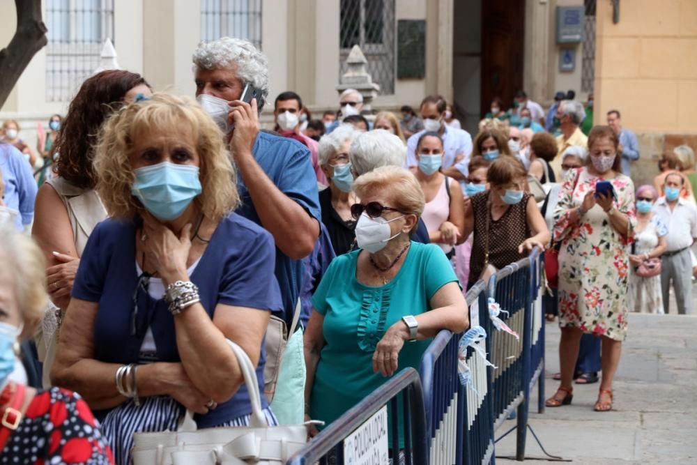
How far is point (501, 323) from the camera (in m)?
10.612
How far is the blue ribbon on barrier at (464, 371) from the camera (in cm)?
928.0
